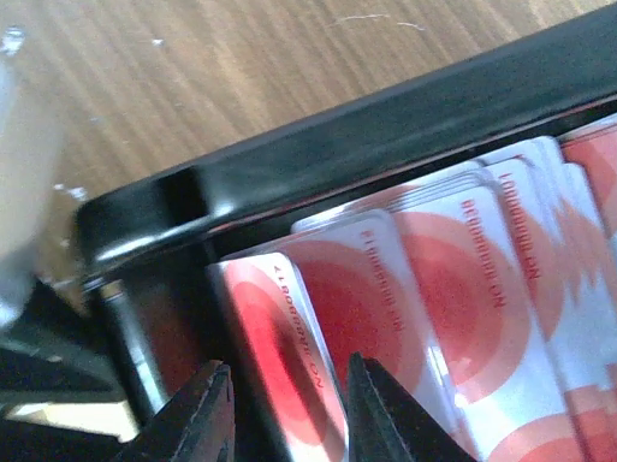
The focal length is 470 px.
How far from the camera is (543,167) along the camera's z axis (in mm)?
105

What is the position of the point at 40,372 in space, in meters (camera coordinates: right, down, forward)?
(-0.080, 0.042, 0.136)

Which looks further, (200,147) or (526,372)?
(200,147)

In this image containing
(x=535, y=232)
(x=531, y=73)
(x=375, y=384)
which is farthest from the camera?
(x=535, y=232)

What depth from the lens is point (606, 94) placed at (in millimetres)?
54

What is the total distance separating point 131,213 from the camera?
63 mm

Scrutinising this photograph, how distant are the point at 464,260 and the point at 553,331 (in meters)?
0.026

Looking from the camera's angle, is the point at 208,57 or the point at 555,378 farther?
the point at 208,57

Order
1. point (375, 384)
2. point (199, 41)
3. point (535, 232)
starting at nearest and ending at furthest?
point (375, 384) → point (535, 232) → point (199, 41)

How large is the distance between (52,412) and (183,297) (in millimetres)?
92

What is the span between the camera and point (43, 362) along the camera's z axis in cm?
13.8

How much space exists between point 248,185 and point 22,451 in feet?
0.263

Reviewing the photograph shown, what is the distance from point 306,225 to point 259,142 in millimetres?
59

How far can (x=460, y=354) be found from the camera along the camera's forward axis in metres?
0.117

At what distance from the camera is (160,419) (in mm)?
68

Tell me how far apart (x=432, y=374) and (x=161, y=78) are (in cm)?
11.4

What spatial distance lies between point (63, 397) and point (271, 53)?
4.75 inches

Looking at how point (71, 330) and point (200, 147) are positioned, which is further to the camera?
point (200, 147)

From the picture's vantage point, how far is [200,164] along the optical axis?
0.201ft

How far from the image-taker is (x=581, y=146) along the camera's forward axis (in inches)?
4.04

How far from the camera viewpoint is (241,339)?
0.395 ft

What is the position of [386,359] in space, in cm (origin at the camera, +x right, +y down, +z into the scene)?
(1.9, 3.2, 11.8)

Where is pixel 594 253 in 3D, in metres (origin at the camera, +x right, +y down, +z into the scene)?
(0.064, 0.005, 0.107)
